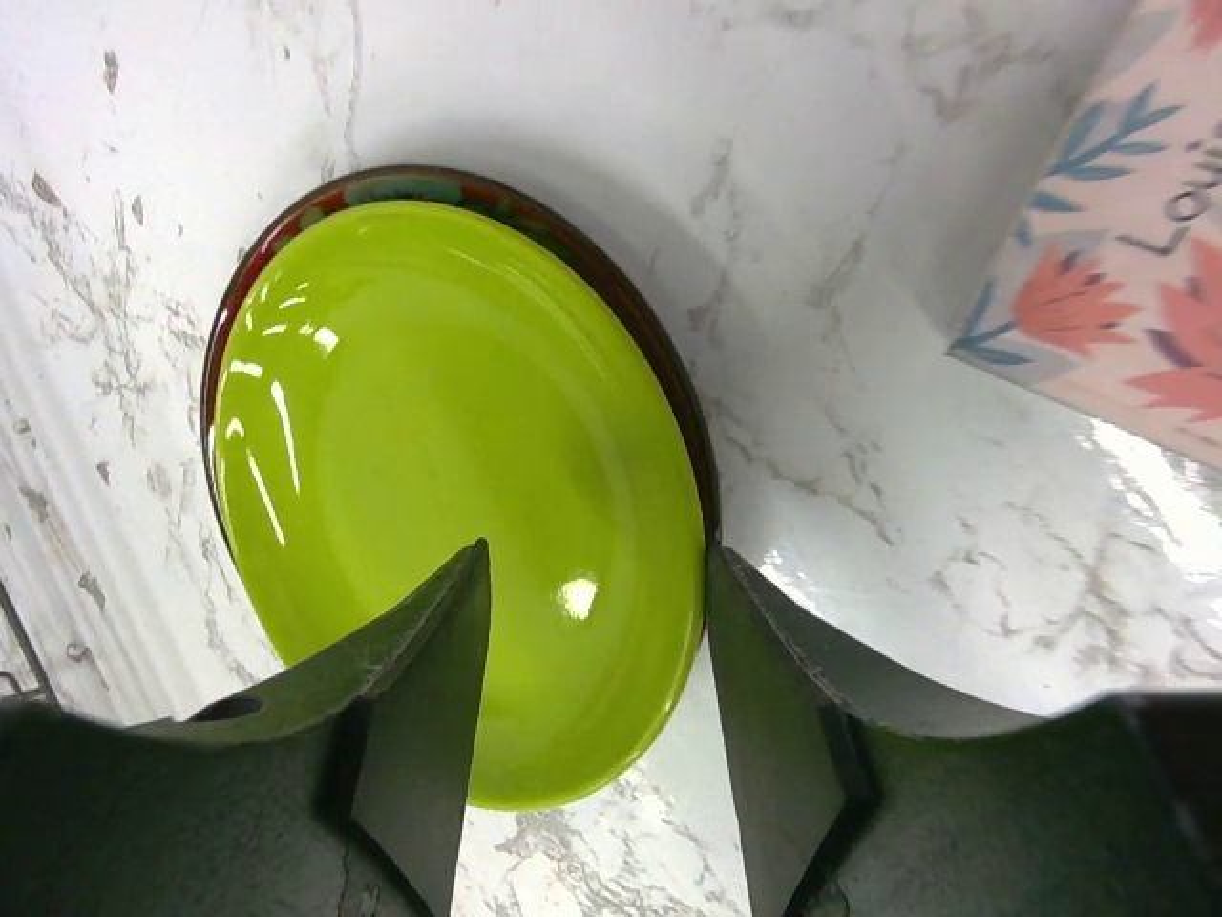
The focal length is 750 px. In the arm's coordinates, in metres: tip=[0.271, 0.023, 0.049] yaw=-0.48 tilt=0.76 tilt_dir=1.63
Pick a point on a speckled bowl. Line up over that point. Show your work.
Speckled bowl: at (392, 182)
Where the gripper would land: (635, 536)
Gap right in the image ≈ -0.059 m
Gap up in the image ≈ 0.077 m
Image right, in the arm's axes = (cos(yaw), sin(yaw)) = (cos(-0.48), sin(-0.48)) = (0.887, -0.462)
Image up, in the arm's axes = (-sin(yaw), cos(yaw)) = (0.462, 0.887)
Move = gap right * image right + gap up * image up = -0.059 * (0.887, -0.462) + 0.077 * (0.462, 0.887) = (-0.017, 0.096) m
Goal = tip + move = (0.271, 0.023) + (-0.017, 0.096) = (0.254, 0.119) m
Distance to move = sqrt((-0.017)^2 + 0.096^2) = 0.097 m
Lined up before moving (within 0.02 m)? 0.097 >= 0.02, so no
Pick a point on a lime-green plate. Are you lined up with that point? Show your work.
Lime-green plate: at (430, 390)
Where the gripper would land: (635, 536)
Gap right in the image ≈ -0.059 m
Gap up in the image ≈ 0.028 m
Image right, in the arm's axes = (cos(yaw), sin(yaw)) = (cos(-0.48), sin(-0.48)) = (0.887, -0.462)
Image up, in the arm's axes = (-sin(yaw), cos(yaw)) = (0.462, 0.887)
Move = gap right * image right + gap up * image up = -0.059 * (0.887, -0.462) + 0.028 * (0.462, 0.887) = (-0.039, 0.052) m
Goal = tip + move = (0.271, 0.023) + (-0.039, 0.052) = (0.232, 0.075) m
Distance to move = sqrt((-0.039)^2 + 0.052^2) = 0.065 m
Lined up (within 0.02 m)? 0.065 >= 0.02, so no
